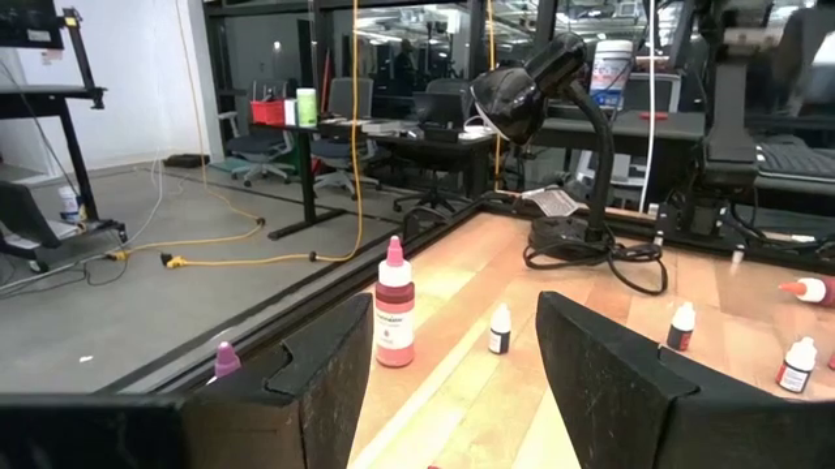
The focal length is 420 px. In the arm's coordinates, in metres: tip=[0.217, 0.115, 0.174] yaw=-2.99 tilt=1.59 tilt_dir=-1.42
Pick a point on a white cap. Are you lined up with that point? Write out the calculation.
White cap: pixel (801, 356)
Going straight down, the gripper lands: below the image
Error right in the image ≈ 0.318 m
Error up in the image ≈ 0.206 m
Image right, in the arm's axes = (cos(yaw), sin(yaw)) = (cos(-2.99), sin(-2.99)) = (-0.989, -0.151)
Image up, in the arm's axes = (-sin(yaw), cos(yaw)) = (0.151, -0.989)
Move = error right * image right + error up * image up = 0.318 * (-0.989, -0.151) + 0.206 * (0.151, -0.989) = (-0.283, -0.252) m
Target = tip + move = (0.217, 0.115) + (-0.283, -0.252) = (-0.066, -0.137) m
Length of the move = sqrt((-0.283)^2 + (-0.252)^2) = 0.379 m
Lined up (within 0.02 m)? 0.379 >= 0.02, so no
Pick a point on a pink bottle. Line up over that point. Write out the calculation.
Pink bottle: pixel (395, 287)
Going straight down, the gripper lands: below the image
Error right in the image ≈ -0.027 m
Error up in the image ≈ 0.226 m
Image right, in the arm's axes = (cos(yaw), sin(yaw)) = (cos(-2.99), sin(-2.99)) = (-0.989, -0.151)
Image up, in the arm's axes = (-sin(yaw), cos(yaw)) = (0.151, -0.989)
Move = error right * image right + error up * image up = -0.027 * (-0.989, -0.151) + 0.226 * (0.151, -0.989) = (0.061, -0.219) m
Target = tip + move = (0.217, 0.115) + (0.061, -0.219) = (0.278, -0.104) m
Length of the move = sqrt(0.061^2 + (-0.219)^2) = 0.227 m
Lined up to begin with (within 0.02 m)? 0.227 >= 0.02, so no
